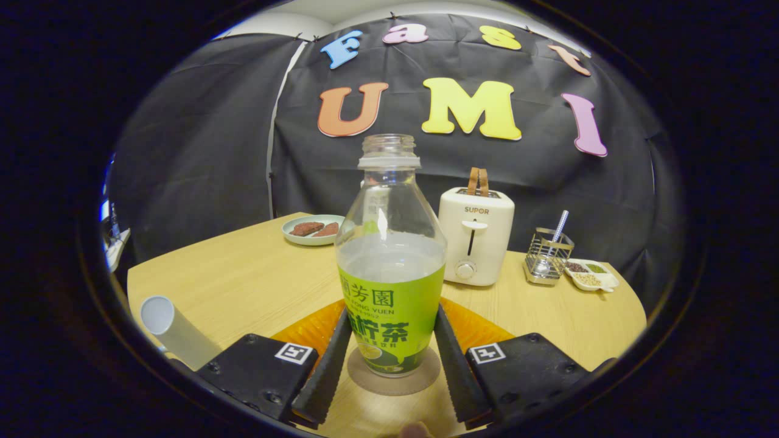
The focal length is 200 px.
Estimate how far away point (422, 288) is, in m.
0.10
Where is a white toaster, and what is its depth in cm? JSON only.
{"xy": [475, 216], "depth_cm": 26.4}
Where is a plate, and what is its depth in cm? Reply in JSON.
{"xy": [307, 241], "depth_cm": 41.3}
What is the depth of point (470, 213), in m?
0.27
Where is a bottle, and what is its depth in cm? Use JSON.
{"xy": [391, 241], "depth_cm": 9.4}
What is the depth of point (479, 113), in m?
0.46
